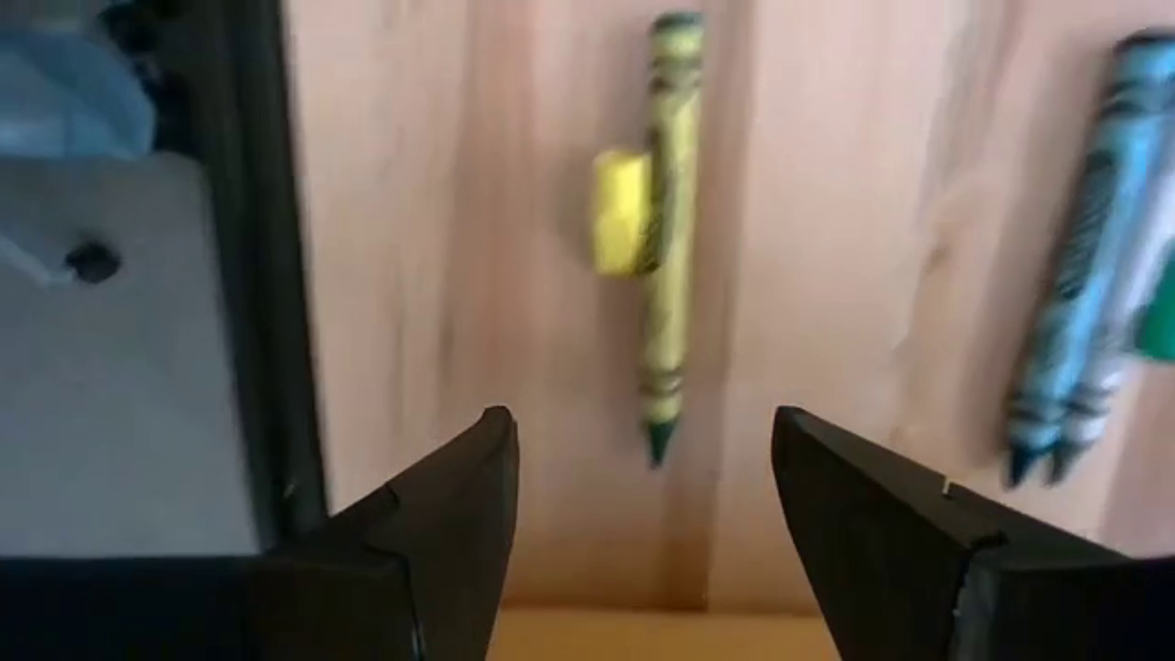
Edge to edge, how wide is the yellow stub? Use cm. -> approximately 1.0 centimeters
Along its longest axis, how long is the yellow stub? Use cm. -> approximately 2.4 centimeters
